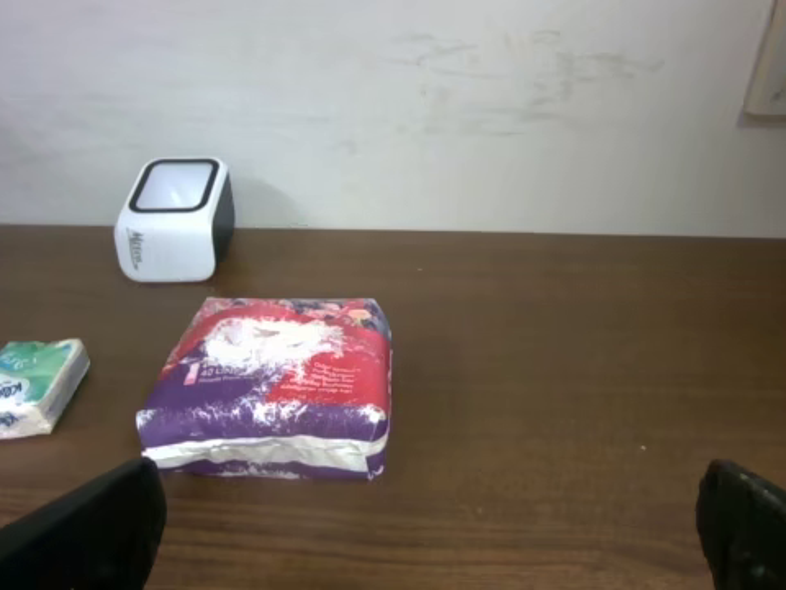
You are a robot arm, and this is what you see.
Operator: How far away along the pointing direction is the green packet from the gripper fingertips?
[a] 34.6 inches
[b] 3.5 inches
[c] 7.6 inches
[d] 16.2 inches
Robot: c
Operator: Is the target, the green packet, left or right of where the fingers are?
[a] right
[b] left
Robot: b
